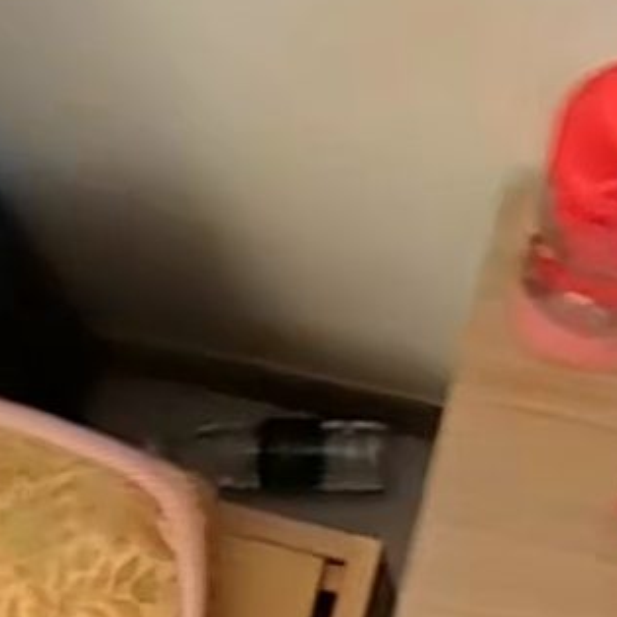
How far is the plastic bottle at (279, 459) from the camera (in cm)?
111.3
